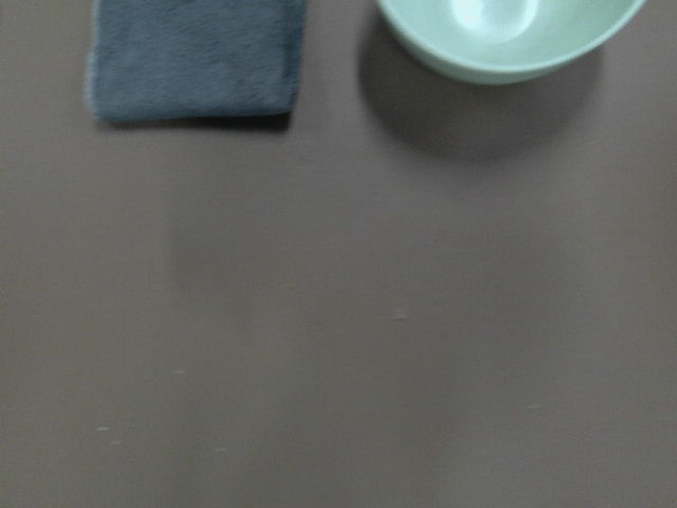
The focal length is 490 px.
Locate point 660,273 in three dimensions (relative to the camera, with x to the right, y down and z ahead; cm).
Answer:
(16.9, 1.1, 25.8)

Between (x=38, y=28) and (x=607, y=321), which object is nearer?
(x=607, y=321)

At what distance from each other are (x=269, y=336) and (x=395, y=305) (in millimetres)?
73

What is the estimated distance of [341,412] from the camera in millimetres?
269

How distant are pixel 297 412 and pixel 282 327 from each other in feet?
0.155

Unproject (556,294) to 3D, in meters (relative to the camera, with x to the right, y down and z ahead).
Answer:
(0.116, 0.023, 0.262)

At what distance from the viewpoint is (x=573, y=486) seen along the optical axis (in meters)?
0.253

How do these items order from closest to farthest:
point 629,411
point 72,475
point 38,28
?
point 629,411, point 72,475, point 38,28

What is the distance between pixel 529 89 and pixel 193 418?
264 mm

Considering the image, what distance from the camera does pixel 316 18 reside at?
288mm

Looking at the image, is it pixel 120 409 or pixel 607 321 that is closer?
pixel 607 321

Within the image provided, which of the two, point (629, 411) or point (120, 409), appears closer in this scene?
point (629, 411)

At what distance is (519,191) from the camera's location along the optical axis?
26.8 centimetres

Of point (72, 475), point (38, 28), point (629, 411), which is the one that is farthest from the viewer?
point (38, 28)

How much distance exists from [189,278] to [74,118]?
0.124 meters

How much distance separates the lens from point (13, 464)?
0.937 feet

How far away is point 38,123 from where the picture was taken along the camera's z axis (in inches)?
11.87

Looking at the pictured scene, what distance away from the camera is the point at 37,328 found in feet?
0.955

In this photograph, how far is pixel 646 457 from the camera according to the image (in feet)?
0.823

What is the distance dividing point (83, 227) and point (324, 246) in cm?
14.6

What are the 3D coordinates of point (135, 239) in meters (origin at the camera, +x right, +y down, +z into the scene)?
(-0.120, -0.008, 0.289)

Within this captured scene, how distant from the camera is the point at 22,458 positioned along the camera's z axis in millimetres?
285

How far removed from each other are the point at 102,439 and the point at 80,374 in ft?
0.130
